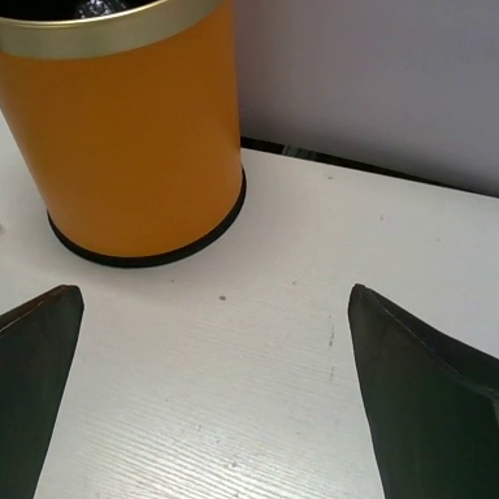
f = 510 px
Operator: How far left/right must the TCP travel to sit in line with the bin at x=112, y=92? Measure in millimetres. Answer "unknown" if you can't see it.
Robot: My estimate is 87 mm to the left.
